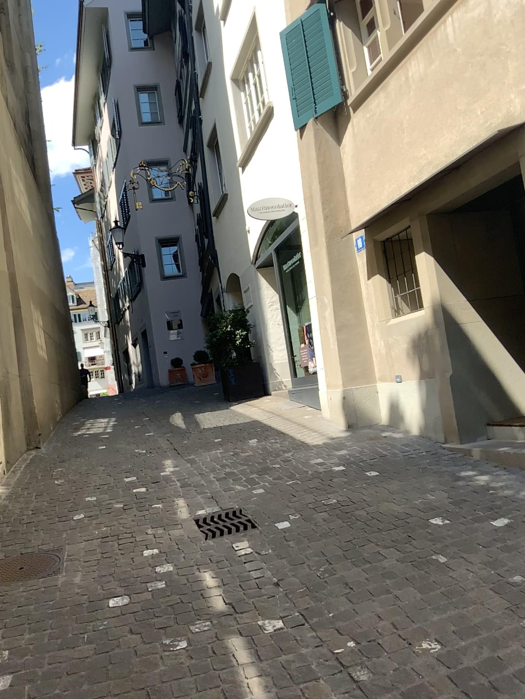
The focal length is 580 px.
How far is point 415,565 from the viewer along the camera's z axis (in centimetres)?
306

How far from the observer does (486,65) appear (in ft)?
14.3

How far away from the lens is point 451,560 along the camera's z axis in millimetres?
3061

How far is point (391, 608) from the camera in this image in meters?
2.68

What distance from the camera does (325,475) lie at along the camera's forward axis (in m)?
4.83

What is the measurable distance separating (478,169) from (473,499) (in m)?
2.51

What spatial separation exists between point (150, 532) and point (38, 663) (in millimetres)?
1505

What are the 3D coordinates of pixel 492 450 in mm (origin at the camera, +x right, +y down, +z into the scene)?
(1898, 856, 4840)

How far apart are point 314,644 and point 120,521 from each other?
2.18 metres

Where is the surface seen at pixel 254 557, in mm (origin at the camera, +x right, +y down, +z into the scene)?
(-54, 1236, 3436)

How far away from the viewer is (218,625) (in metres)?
2.69

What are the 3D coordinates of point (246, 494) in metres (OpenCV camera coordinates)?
(-0.14, 1.16, 4.62)

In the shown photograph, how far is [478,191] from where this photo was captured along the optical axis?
15.7ft

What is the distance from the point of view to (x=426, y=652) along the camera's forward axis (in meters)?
2.33

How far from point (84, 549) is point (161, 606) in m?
1.08

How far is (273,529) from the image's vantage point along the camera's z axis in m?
3.82
